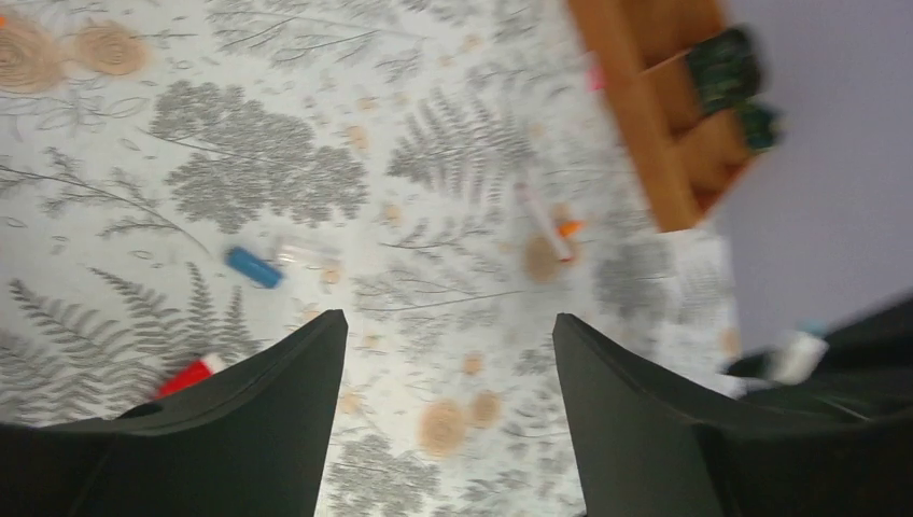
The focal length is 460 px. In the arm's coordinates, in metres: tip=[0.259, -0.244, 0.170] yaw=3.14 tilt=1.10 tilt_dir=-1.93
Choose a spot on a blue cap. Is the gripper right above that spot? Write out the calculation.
Blue cap: at (255, 266)
Going straight down, the gripper lands at: (299, 319)
Offset right in the image: about -0.029 m
Offset up in the image: about 0.031 m
Image right, in the arm's axes = (cos(yaw), sin(yaw)) = (cos(3.14), sin(3.14)) = (-1.000, 0.002)
Image up, in the arm's axes = (-sin(yaw), cos(yaw)) = (-0.002, -1.000)
Move = offset right * image right + offset up * image up = -0.029 * (-1.000, 0.002) + 0.031 * (-0.002, -1.000) = (0.029, -0.031) m
New position = tip + move = (0.259, -0.244) + (0.029, -0.031) = (0.288, -0.275) m
Length of the move = sqrt(0.029^2 + (-0.031)^2) = 0.042 m
Lined up (within 0.02 m)? 0.042 >= 0.02, so no
